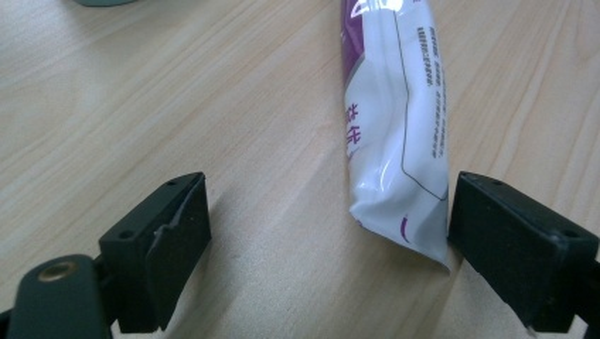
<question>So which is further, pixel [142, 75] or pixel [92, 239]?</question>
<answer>pixel [142, 75]</answer>
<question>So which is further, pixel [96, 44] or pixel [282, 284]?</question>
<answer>pixel [96, 44]</answer>
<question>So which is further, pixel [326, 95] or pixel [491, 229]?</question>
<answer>pixel [326, 95]</answer>
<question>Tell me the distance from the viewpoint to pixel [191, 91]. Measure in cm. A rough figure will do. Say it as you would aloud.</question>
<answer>thirteen centimetres</answer>
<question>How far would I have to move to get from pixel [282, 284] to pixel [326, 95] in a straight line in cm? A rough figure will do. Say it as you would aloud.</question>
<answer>eight centimetres</answer>
